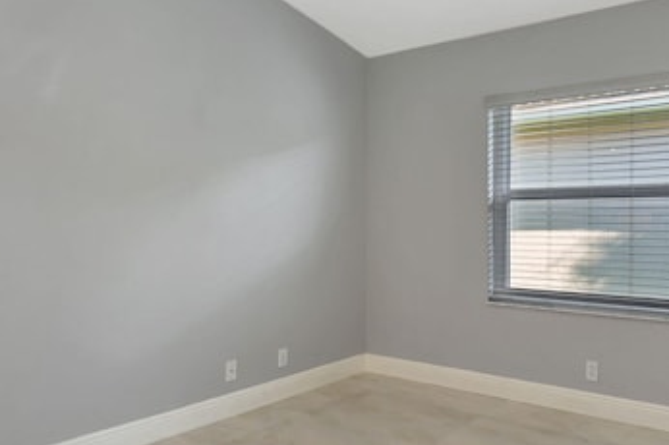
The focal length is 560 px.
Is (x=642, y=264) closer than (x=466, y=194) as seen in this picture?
Yes

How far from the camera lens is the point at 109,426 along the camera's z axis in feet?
10.0

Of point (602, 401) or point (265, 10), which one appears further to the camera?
point (265, 10)

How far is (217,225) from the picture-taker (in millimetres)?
3546

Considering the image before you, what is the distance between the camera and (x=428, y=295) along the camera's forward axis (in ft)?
13.3

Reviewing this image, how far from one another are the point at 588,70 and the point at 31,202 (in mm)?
3054

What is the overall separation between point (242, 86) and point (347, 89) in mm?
950

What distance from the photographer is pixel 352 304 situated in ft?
14.3

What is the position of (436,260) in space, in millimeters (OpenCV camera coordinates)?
(759, 282, 4021)

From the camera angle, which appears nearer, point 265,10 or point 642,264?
point 642,264

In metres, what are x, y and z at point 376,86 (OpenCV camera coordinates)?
(0.35, -1.05, 4.45)

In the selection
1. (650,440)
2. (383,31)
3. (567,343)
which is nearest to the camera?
(650,440)

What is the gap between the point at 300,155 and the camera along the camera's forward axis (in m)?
4.02

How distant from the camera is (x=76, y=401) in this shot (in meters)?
2.96

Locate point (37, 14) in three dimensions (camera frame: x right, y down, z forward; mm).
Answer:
(-1311, -930, 2925)

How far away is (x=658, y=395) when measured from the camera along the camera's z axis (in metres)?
2.87

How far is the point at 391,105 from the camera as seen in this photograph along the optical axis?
171 inches

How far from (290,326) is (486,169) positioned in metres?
1.73

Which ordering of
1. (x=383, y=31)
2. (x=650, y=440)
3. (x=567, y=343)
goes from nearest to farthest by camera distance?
(x=650, y=440) → (x=567, y=343) → (x=383, y=31)

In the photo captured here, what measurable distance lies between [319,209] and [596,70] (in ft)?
6.81

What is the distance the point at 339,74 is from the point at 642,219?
7.89 feet

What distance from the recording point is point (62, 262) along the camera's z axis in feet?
9.72

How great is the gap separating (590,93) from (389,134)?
1568 mm
